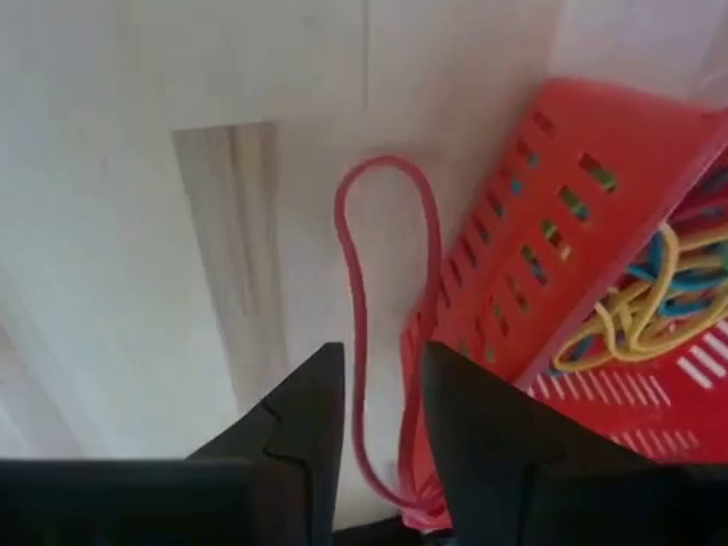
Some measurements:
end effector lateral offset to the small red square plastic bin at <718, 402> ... Right by 11.9 cm.
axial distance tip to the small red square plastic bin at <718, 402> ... 4.5 cm.
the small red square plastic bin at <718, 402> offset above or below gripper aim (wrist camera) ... Down by 4.3 cm.
